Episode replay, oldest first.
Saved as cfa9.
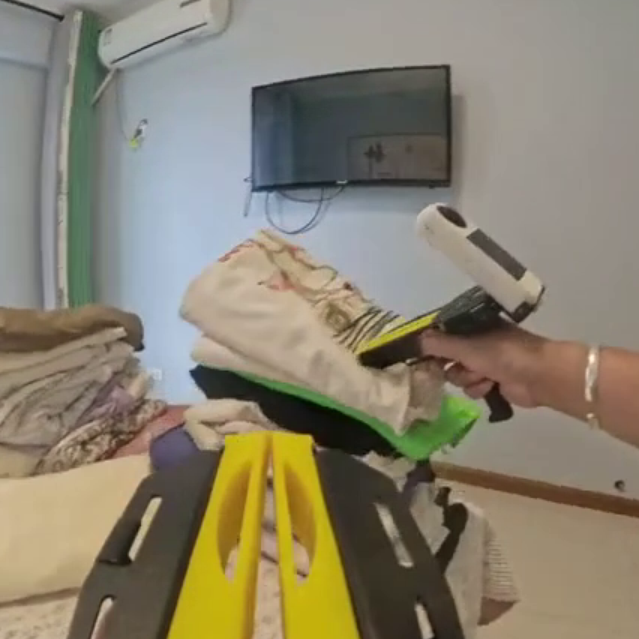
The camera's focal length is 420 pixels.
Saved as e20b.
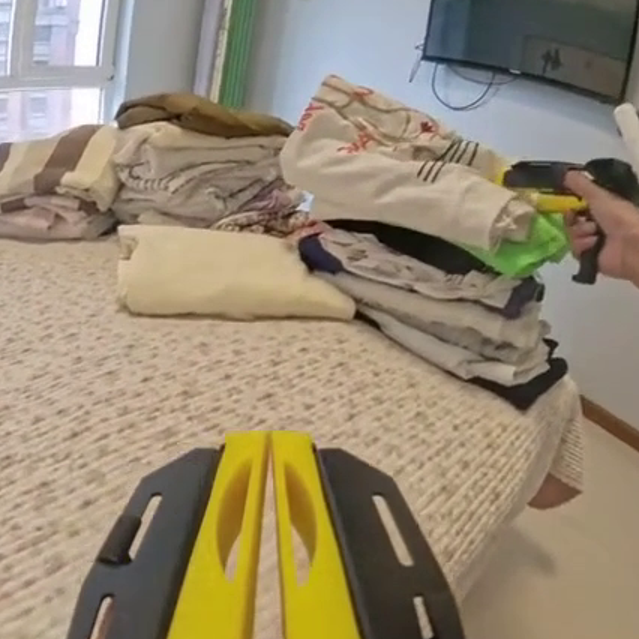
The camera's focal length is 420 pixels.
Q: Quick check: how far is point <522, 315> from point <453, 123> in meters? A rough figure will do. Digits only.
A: 2.09
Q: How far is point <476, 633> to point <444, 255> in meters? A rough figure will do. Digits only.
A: 1.02
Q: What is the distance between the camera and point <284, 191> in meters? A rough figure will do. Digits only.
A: 1.08
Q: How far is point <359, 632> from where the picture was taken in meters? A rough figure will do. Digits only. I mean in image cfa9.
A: 0.06
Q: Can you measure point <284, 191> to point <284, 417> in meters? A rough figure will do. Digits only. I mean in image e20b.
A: 0.77
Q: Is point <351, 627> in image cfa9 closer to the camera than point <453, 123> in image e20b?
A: Yes
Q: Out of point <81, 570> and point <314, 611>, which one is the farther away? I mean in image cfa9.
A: point <81, 570>
